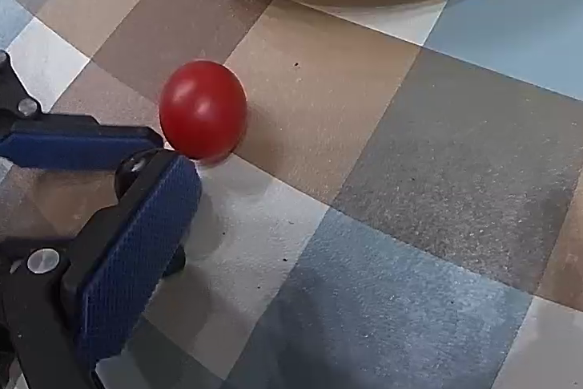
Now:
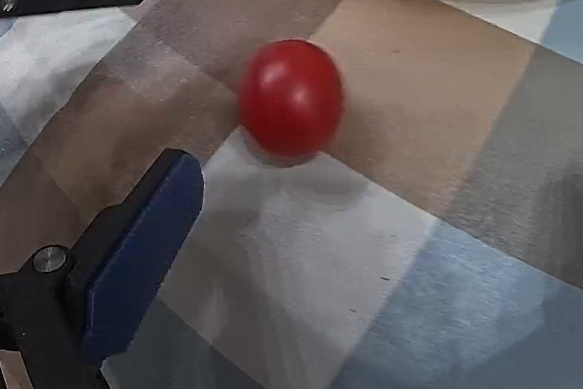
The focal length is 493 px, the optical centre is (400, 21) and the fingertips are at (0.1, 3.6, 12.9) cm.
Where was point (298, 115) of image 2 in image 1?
[204, 124]
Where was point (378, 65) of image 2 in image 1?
[281, 78]
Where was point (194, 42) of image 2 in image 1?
[134, 71]
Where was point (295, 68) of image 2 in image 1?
[201, 84]
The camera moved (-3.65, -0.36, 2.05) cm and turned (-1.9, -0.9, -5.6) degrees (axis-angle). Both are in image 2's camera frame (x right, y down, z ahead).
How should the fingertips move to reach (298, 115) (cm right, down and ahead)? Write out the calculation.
In image 1: (204, 124)
Lens distortion: too large to triangulate
Estimated depth ≈ 12.7 cm
Right of the camera = (x - centre x) × depth / focal length = (298 - 400) × 12.7 / 493 = -2.6 cm
Down from the camera = (y - centre y) × depth / focal length = (115 - 21) × 12.7 / 493 = 2.4 cm
Offset = (right, down, depth) - fingertips = (-2.6, 2.4, 12.7) - (0.1, 3.6, 12.9) = (-2.7, -1.2, -0.2) cm
Between the fingers? maybe
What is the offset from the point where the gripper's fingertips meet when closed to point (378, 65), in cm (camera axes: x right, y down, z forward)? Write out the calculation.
In image 1: (281, 78)
Lens distortion: small
Without the rotation = (281, 78) rotated by (1.9, 0.9, 5.6) degrees = (285, 50)
Shift in x = 285 - 378 = -93 px
Pixels from centre = 285 - 400 = -115 px
Depth = (focal length × move right - pixels from centre × move ahead) / shift = (493 × (-3.65) - (-115) × 2.05) / (-93) = (-1799.45 - (-235.75)) / (-93) = -1563.7 / (-93) = 16.8 cm
Right of the camera = (x - centre x) × depth / focal length = (378 - 400) × 16.8 / 493 = -0.7 cm
Down from the camera = (y - centre y) × depth / focal length = (65 - 21) × 16.8 / 493 = 1.5 cm
Offset = (right, down, depth) - fingertips = (-0.7, 1.5, 16.8) - (0.1, 3.6, 12.9) = (-0.8, -2.1, 3.9) cm
Between the fingers? no
